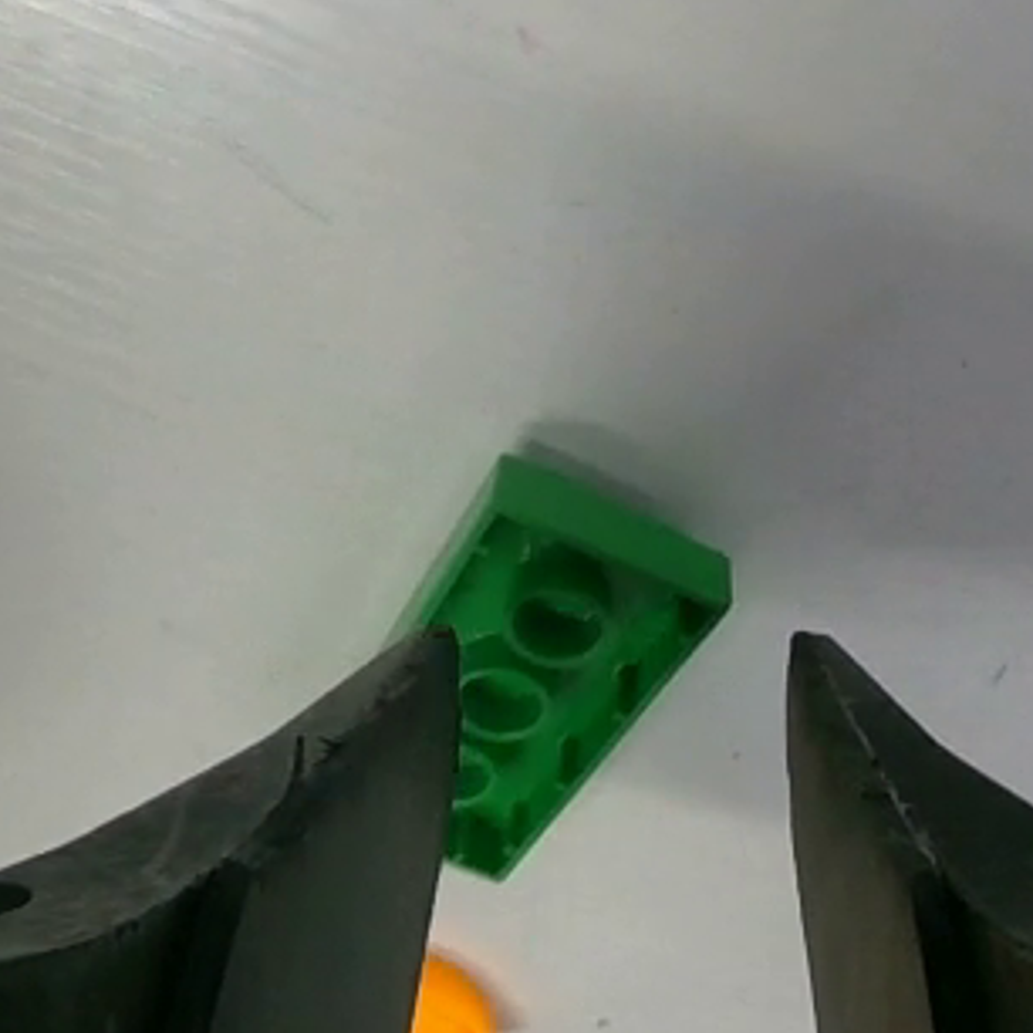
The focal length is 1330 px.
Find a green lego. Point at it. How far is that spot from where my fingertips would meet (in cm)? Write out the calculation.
Where the fingertips would meet: pixel (618, 661), depth ~ 14.9 cm
Green lego: pixel (562, 673), depth ~ 16.8 cm
Forward = object depth - fingertip depth = 16.8 - 14.9 = 1.9 cm
Right of the fingertips ~ -0.8 cm
Down from the fingertips ~ 0.4 cm
Straight-line distance = sqrt(forward**2 + right**2 + down**2) = sqrt(1.9**2 + (-0.8)**2 + 0.4**2) = 2.1 cm
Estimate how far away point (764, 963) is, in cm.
22.7
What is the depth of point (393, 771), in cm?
11.7
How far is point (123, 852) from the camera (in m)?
0.085
